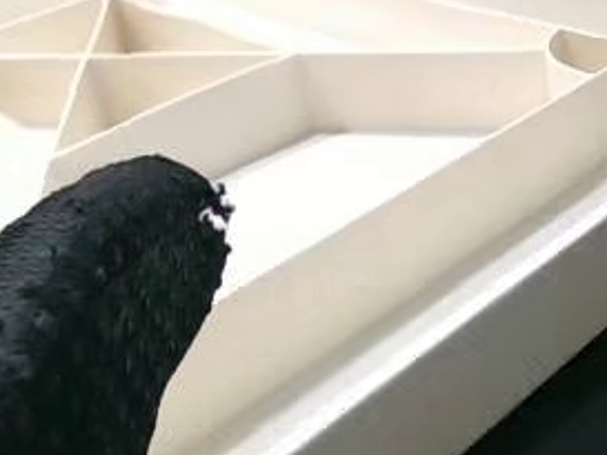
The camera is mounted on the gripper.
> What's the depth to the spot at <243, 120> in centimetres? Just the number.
32.0
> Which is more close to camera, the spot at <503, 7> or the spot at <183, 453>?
spot at <183, 453>
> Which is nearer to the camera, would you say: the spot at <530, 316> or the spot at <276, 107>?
spot at <530, 316>
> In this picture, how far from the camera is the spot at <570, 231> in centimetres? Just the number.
19.5
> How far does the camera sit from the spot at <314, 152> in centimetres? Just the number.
32.5
